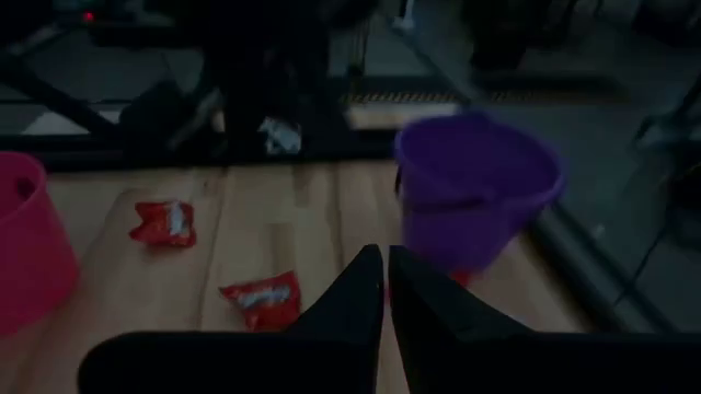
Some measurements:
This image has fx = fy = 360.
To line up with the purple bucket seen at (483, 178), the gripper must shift right.
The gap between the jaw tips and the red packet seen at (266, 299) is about 26.6 cm.
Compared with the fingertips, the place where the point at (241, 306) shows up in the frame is lower.
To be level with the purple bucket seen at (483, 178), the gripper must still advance 31.9 cm.
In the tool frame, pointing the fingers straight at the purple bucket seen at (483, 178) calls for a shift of 14.7 cm to the right and 7.4 cm down.
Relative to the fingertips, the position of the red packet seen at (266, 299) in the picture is lower.
